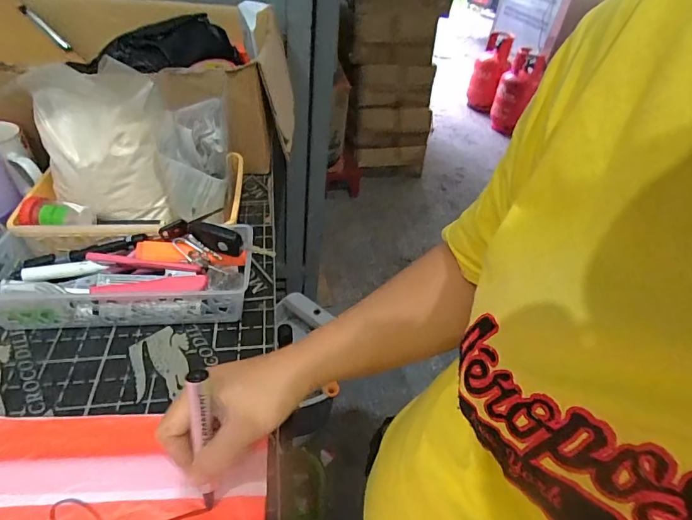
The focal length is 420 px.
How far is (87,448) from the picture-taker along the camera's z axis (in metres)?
0.363

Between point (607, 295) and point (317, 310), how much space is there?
114.1 centimetres

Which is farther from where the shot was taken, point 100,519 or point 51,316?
point 51,316

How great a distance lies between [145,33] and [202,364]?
1.866ft

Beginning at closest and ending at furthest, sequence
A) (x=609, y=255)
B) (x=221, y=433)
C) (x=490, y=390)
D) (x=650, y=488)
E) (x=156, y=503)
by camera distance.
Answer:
(x=650, y=488) < (x=609, y=255) < (x=490, y=390) < (x=221, y=433) < (x=156, y=503)

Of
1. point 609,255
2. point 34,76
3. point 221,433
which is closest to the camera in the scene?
point 609,255

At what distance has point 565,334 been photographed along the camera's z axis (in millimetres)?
187

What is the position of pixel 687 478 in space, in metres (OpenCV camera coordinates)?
(0.126, 0.080, 0.155)

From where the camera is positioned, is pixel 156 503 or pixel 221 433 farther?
pixel 156 503

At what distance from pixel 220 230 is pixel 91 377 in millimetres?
196

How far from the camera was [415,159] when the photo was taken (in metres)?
2.554

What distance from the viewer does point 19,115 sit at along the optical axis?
596 millimetres

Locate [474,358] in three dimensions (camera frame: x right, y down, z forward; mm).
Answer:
(72, 55, 236)

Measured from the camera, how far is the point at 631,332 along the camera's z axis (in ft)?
0.553

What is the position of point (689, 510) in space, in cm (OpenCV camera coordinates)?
(12.4, 9.0, 15.2)

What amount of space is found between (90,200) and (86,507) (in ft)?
1.226

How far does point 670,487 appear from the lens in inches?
6.24

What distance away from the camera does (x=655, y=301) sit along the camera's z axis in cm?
16.8

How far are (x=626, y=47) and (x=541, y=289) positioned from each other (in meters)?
0.122

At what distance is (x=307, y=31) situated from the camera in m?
0.922

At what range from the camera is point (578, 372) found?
0.597 feet

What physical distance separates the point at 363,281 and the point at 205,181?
152.0cm

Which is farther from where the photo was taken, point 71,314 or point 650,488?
point 71,314
